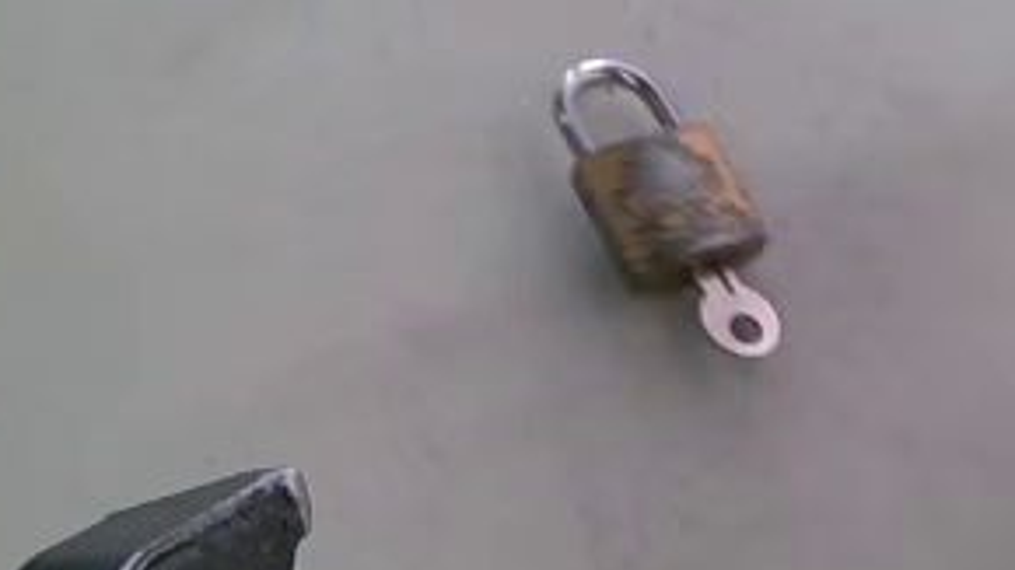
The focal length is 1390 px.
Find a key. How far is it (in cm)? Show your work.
Pixel: (743, 312)
Edge pixels: (699, 280), (770, 352)
Apparent size = sqrt((770 - 699)^2 + (352 - 280)^2) = 101 px
Actual size: about 1.6 cm
Distance from the camera = focal length * actual size / apparent size = 1390 * 1.6 / 101 = 22.0 cm
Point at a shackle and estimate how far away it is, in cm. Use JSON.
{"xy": [600, 96], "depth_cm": 24.0}
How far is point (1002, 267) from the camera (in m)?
0.230
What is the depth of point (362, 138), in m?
0.231
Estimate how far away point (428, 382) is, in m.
0.213
